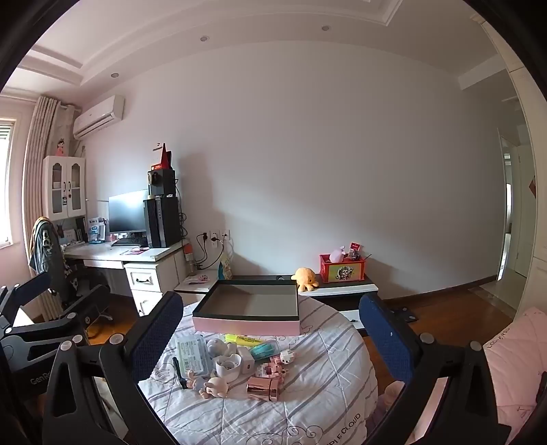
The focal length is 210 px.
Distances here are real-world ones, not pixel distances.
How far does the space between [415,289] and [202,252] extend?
2.018 m

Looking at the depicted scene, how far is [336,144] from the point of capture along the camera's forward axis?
1.515 m

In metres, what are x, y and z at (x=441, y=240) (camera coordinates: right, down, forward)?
(1.683, 0.053, 1.554)

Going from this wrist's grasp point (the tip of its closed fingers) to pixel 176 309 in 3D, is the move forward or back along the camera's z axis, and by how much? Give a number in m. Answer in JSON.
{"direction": "back", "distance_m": 0.023}

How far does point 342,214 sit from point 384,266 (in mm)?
613

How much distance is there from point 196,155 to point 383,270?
6.139 feet

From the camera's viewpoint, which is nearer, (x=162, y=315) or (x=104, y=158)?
(x=162, y=315)

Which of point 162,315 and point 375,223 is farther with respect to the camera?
point 375,223

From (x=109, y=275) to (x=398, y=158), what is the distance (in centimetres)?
319.5

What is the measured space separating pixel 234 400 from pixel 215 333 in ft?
0.750

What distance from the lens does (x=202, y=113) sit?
60.20 inches

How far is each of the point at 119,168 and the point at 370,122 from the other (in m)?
2.384

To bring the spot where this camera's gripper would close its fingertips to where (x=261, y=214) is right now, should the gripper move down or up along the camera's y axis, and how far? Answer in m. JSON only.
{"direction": "up", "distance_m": 0.195}

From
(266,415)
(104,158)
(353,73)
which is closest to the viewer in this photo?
(266,415)

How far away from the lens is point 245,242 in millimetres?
1670

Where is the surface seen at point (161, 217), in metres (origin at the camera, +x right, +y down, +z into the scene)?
(-0.752, -0.117, 1.339)

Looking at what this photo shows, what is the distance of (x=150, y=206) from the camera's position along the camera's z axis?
131.8 centimetres

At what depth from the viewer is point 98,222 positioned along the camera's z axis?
1.721 meters

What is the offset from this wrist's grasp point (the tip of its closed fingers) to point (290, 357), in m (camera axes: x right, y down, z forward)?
(0.041, 0.207, 0.237)

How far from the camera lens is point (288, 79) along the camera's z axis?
1.447 m

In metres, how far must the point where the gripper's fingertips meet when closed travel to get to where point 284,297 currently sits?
0.574

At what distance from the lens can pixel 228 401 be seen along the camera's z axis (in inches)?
10.89

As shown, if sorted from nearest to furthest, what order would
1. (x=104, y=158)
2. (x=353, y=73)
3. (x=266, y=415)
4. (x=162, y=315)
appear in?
(x=162, y=315)
(x=266, y=415)
(x=353, y=73)
(x=104, y=158)

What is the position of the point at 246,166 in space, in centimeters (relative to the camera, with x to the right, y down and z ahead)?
(-18.0, -52.8, 158.2)

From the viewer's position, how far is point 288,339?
462 millimetres

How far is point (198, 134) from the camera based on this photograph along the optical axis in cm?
155.9

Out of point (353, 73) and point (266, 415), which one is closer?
point (266, 415)
